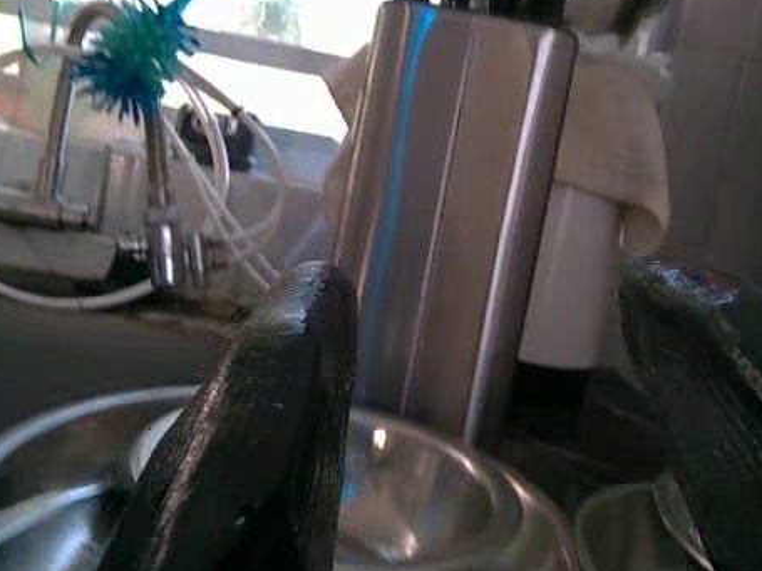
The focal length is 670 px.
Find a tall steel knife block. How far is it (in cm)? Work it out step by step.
Position in the image: (464, 96)
Edge pixels: (346, 203), (538, 240)
Span in pixels = √((538 − 346)² + (240 − 203)²) = 196 px
True span ≈ 10.6 cm
Depth = focal length × true span / span in pixels = 670 × 10.6 / 196 = 36.2 cm
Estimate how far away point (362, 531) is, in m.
0.239
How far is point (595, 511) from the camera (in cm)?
25.0
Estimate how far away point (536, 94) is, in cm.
34.9
